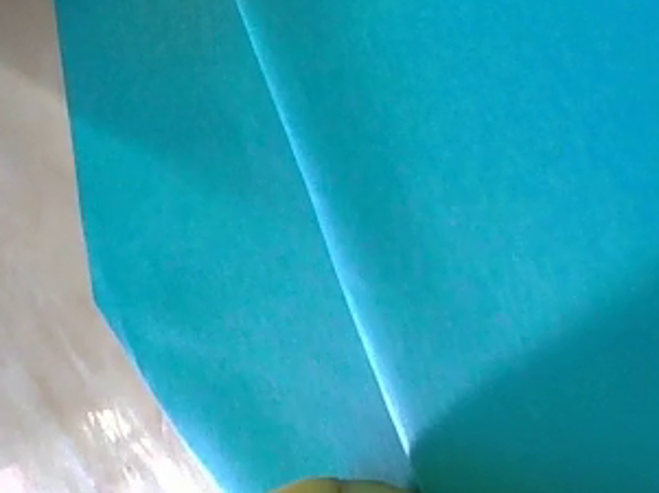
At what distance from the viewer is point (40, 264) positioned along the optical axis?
14.1cm

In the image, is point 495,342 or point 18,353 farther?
point 18,353

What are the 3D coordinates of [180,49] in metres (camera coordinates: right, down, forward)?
(-0.017, -0.022, 0.097)

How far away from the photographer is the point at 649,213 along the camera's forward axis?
2.42 inches

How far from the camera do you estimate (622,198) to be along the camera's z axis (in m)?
0.06

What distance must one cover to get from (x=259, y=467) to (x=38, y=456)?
73mm

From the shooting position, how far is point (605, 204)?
6.4 centimetres

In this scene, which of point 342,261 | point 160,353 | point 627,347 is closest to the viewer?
point 627,347

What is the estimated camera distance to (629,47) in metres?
0.06

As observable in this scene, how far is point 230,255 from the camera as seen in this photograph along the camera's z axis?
10.1cm

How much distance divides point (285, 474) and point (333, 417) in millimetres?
14

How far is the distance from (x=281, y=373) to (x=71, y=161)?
4.8 cm

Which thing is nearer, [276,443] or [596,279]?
[596,279]

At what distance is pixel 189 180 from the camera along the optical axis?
10.3 centimetres

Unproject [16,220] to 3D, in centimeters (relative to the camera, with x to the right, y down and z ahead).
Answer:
(-5.2, -0.4, 14.4)

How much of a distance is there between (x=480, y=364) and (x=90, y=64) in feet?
0.22

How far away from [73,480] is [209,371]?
0.06m

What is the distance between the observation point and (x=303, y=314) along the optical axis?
94 millimetres

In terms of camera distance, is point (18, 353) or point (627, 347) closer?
point (627, 347)

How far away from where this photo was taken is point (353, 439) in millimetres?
93

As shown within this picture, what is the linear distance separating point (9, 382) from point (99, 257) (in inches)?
2.18

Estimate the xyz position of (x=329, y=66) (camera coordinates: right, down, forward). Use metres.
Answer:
(0.000, -0.017, 0.081)

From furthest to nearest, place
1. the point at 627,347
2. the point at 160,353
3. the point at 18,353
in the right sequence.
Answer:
the point at 18,353
the point at 160,353
the point at 627,347
